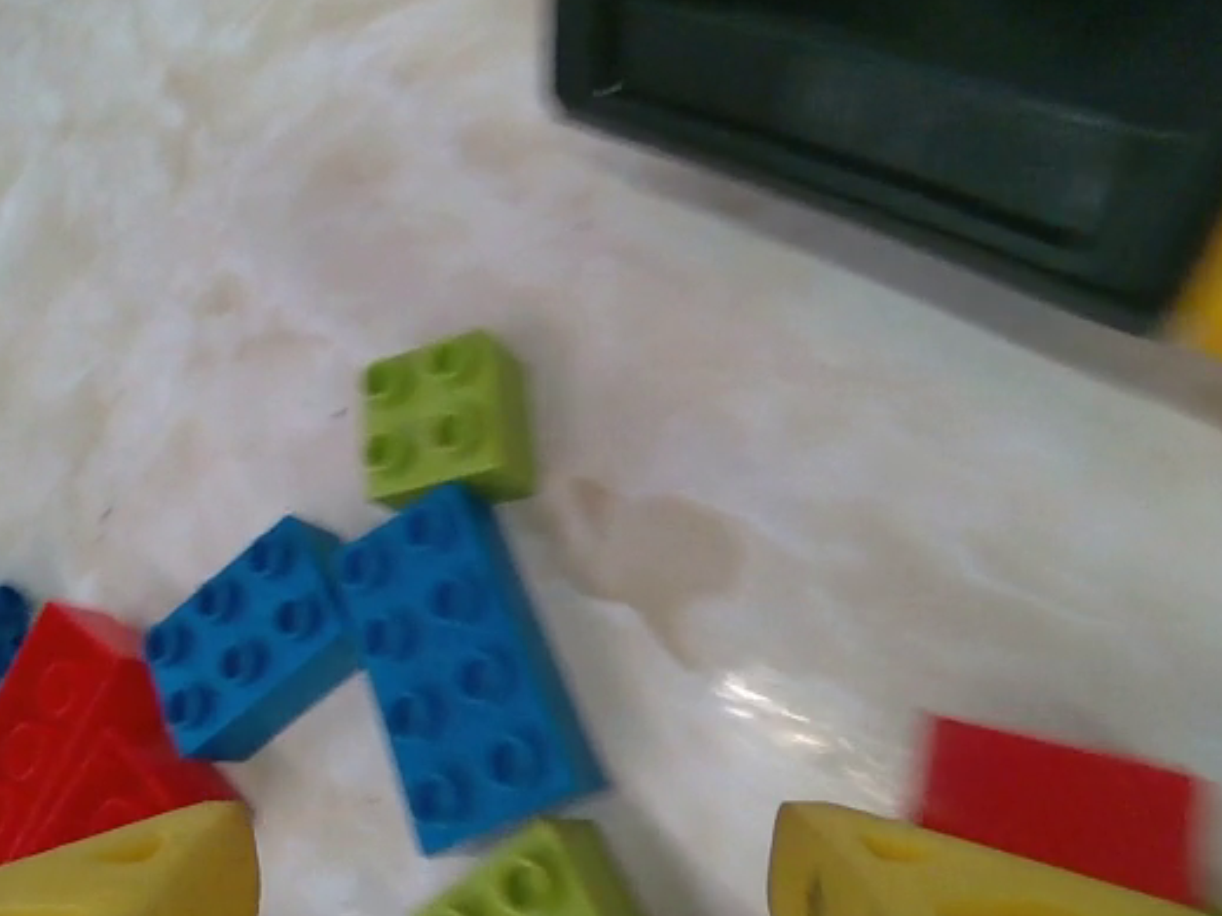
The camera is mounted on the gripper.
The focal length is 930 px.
(1) Is pulling the lime-green brick at [448, 408] to the left in the photo a way to move it away from the red lego at [1107, 818]?
Solution: yes
(2) If the wrist turned the camera away from the red lego at [1107, 818], would it be turning right or left?
Solution: left
